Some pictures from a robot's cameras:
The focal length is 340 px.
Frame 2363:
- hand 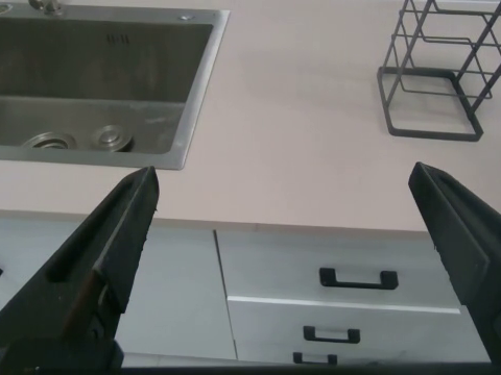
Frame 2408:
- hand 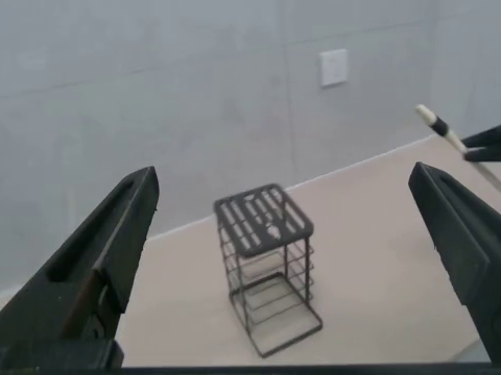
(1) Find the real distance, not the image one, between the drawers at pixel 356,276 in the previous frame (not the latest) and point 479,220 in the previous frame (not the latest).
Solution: about 0.398 meters
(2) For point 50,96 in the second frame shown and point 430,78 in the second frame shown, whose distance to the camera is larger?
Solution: point 430,78 in the second frame shown
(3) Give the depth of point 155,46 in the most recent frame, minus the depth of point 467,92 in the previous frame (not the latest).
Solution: 0.179 meters
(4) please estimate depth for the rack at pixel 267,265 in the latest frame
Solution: about 0.733 meters
